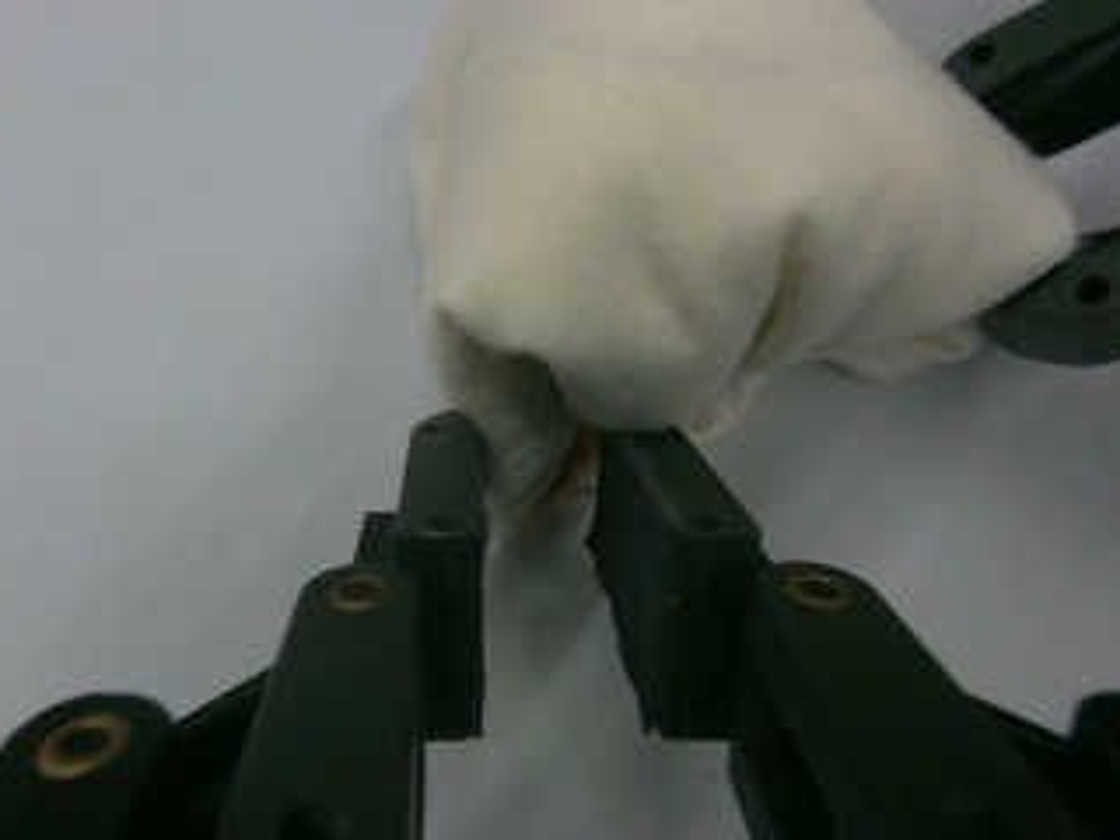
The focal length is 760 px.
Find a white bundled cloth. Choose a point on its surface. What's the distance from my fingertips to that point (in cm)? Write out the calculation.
Where the fingertips would meet: pixel (543, 471), depth ≈ 11.4 cm
White bundled cloth: pixel (729, 201), depth ≈ 7.1 cm
Ahead = object depth - fingertip depth = 7.1 - 11.4 = -4.3 cm
Right of the fingertips ≈ 1.4 cm
Down from the fingertips ≈ -2.8 cm
Straight-line distance = √(ahead² + right² + down²) = √((-4.3)² + 1.4² + (-2.8)²) = 5.3 cm
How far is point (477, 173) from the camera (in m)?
0.076
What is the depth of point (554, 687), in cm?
10.9
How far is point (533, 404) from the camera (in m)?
0.089
